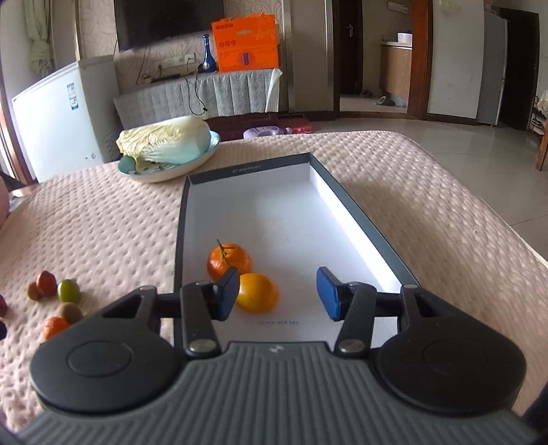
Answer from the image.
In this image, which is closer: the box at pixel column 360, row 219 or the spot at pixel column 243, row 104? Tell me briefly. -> The box at pixel column 360, row 219 is nearer.
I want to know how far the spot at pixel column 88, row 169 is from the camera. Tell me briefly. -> It's 49.1 cm away.
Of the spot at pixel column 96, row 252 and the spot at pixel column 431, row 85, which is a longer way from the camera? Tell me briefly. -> I'd go with the spot at pixel column 431, row 85.
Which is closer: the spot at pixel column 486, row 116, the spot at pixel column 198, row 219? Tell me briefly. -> the spot at pixel column 198, row 219
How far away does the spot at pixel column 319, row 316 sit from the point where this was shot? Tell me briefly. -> 19.4 cm from the camera.
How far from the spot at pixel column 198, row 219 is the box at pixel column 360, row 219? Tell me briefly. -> It's about 18.9 cm.
